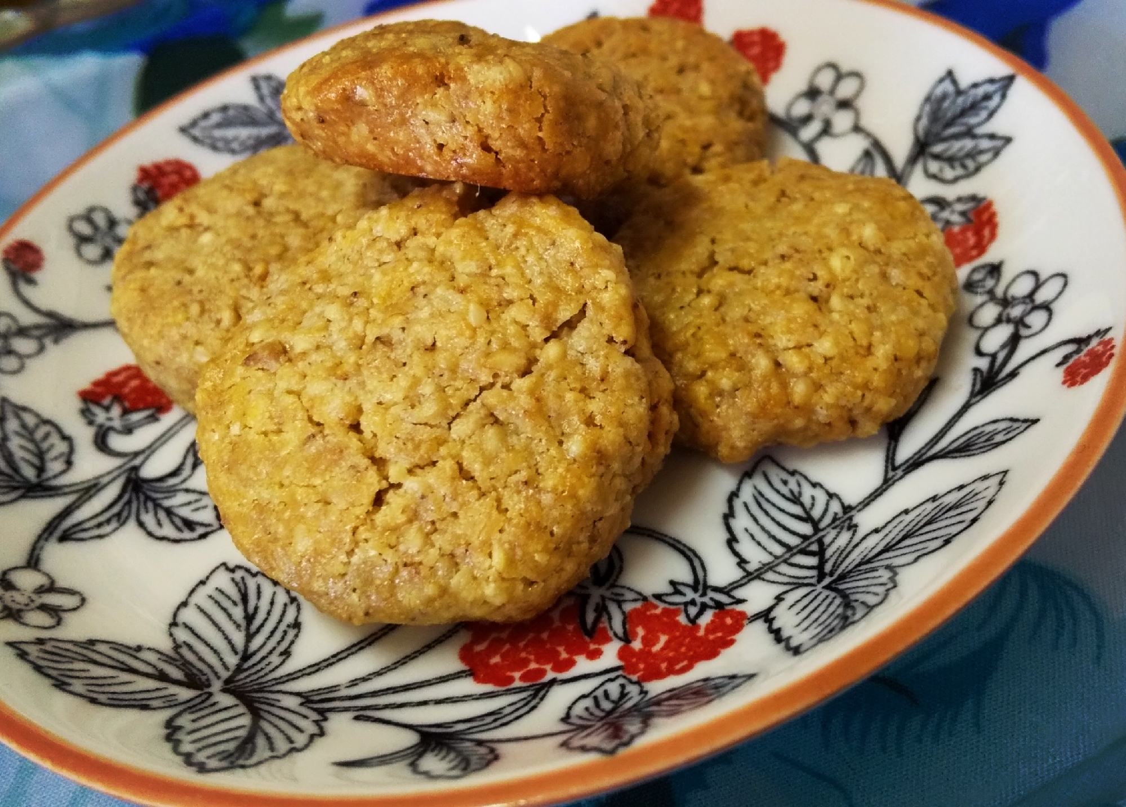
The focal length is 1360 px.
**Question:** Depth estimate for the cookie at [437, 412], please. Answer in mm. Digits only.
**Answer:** 188

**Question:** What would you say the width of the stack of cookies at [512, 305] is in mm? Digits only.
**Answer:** 114

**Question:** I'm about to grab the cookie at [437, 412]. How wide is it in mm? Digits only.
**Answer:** 59

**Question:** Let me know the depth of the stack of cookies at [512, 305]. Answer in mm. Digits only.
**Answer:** 192

